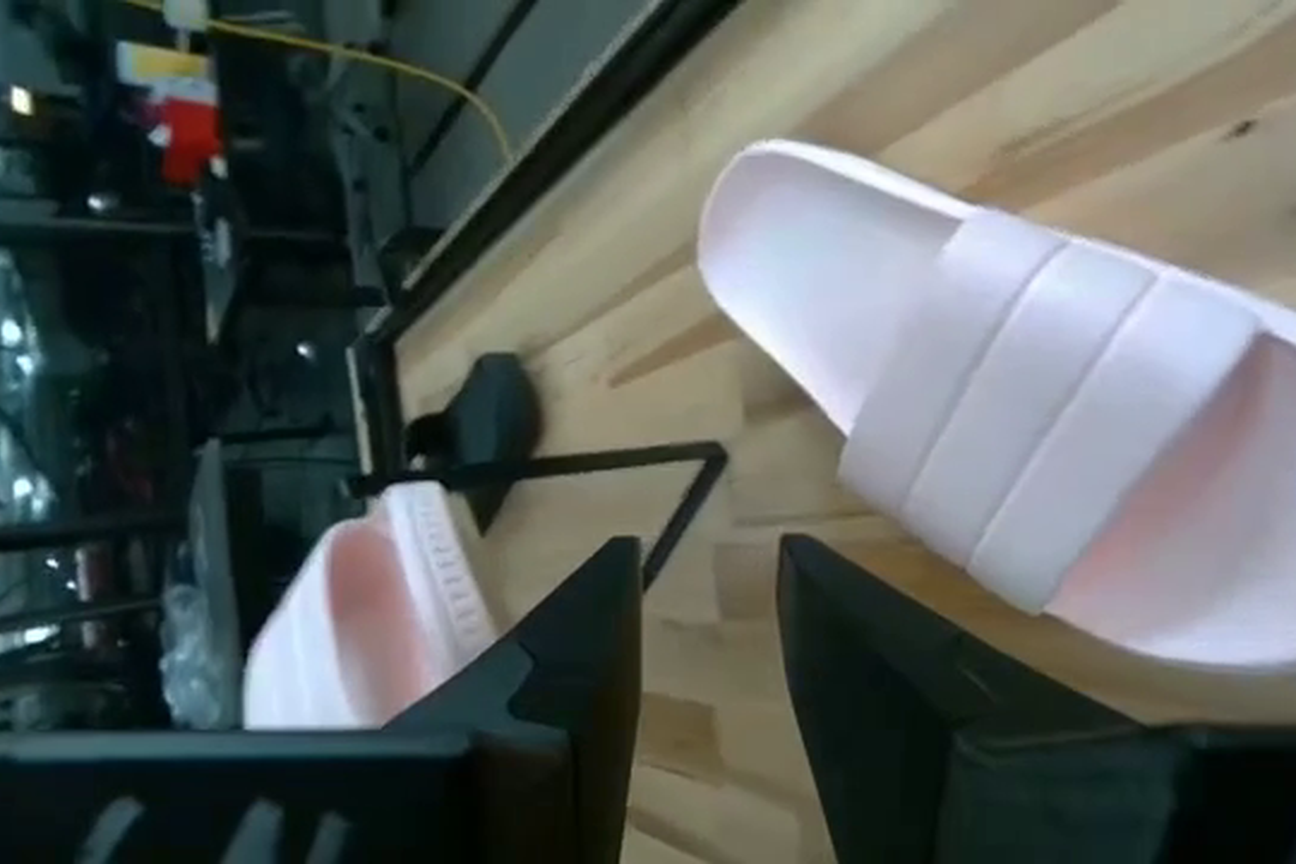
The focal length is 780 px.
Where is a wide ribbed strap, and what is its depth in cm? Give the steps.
Location: (1066, 351)
Endpoints: (924, 542), (1125, 258)
Span in pixels = √((1125 - 924)² + (542 - 258)²) = 348 px
True span ≈ 9.2 cm
Distance = focal length · true span / span in pixels = 780 · 9.2 / 348 = 20.6 cm
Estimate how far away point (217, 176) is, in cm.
232.4
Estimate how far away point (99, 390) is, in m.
3.414
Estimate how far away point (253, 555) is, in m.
1.115
